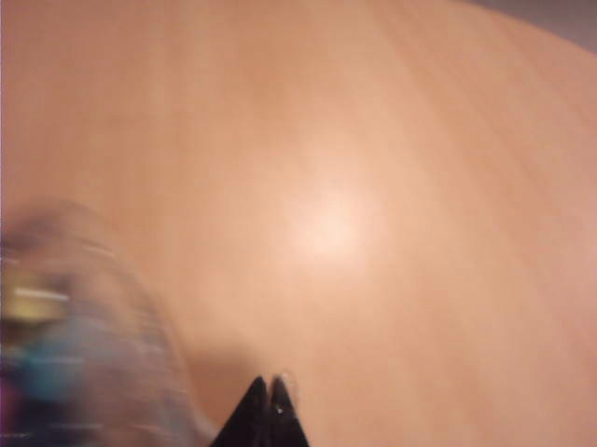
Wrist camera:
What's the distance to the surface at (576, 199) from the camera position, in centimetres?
36.0

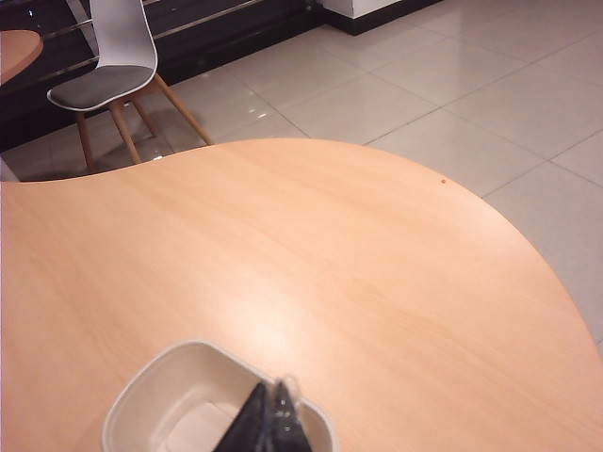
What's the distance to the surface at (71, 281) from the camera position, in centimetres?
55.1

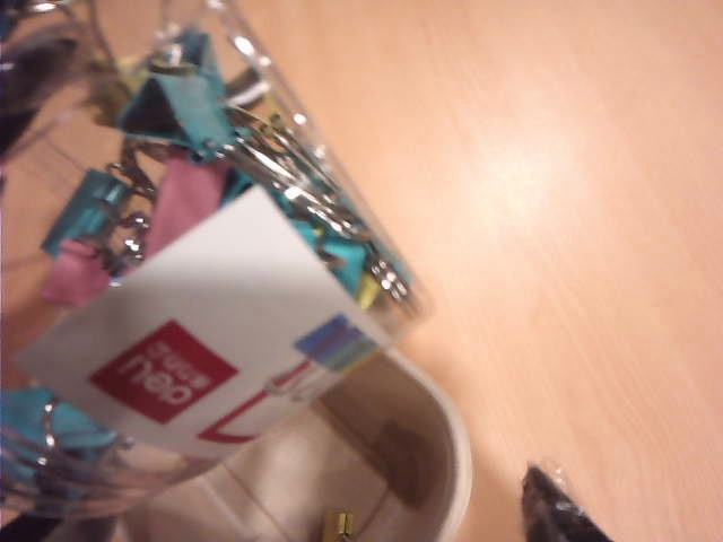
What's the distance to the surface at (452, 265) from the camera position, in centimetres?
26.6

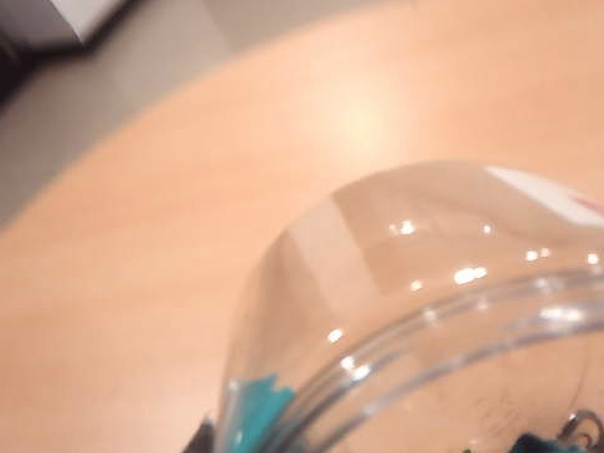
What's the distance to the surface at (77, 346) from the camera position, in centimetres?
44.6

